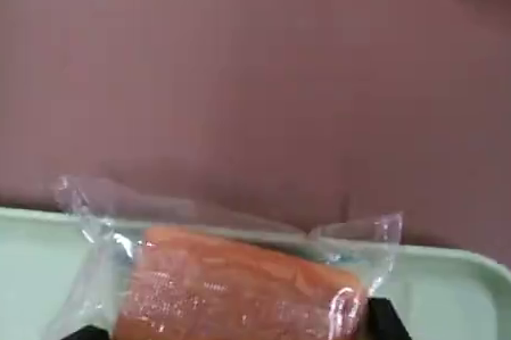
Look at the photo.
1. From the wrist camera view, how far is the bread pack at (239, 338) from the fingertips?
The bread pack at (239, 338) is 1.2 in away.
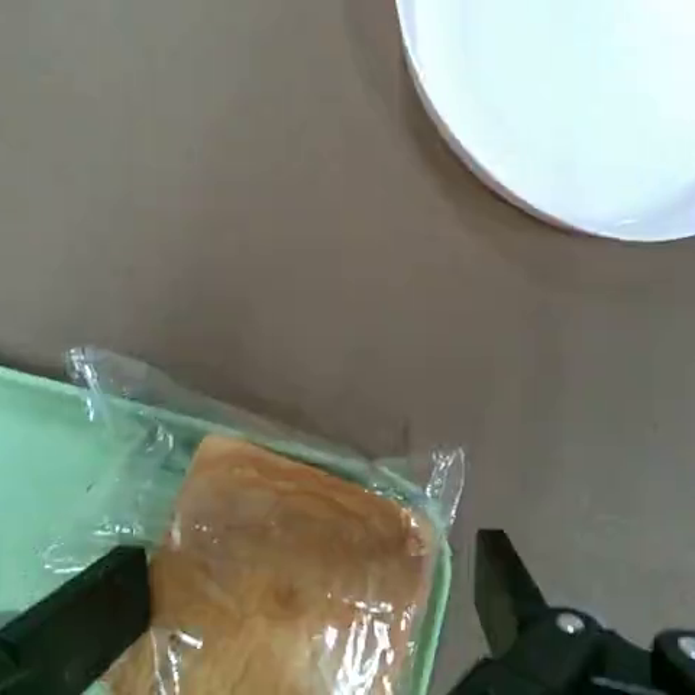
2. From the wrist camera view, how far is the bread pack at (290, 578) from the fingertips?
The bread pack at (290, 578) is 0.7 in away.
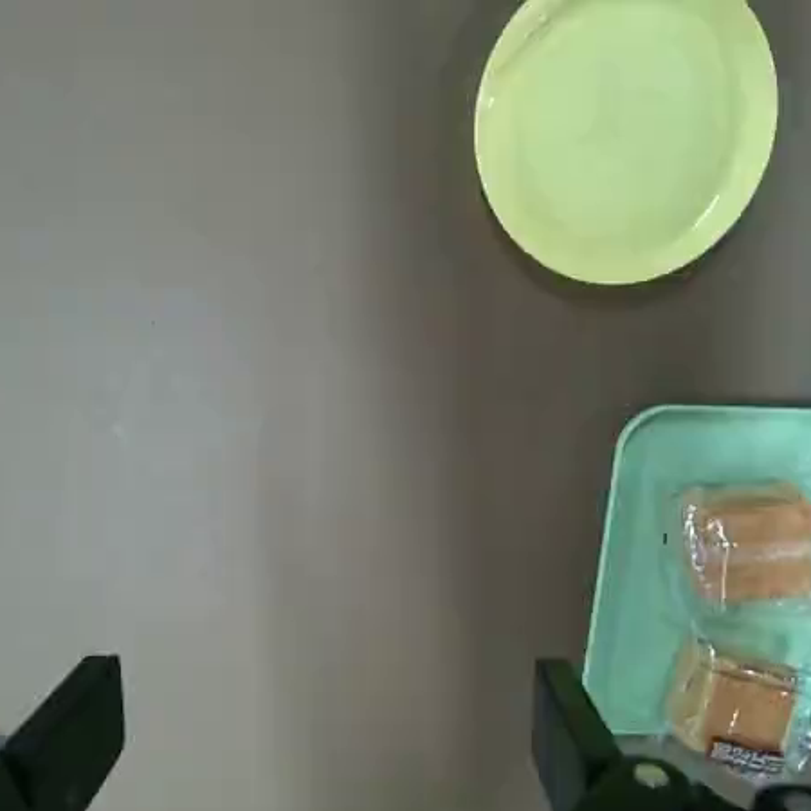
3. From the wrist camera view, how far is the tray at (635, 541) from the fingertips?
The tray at (635, 541) is 16.3 in away.
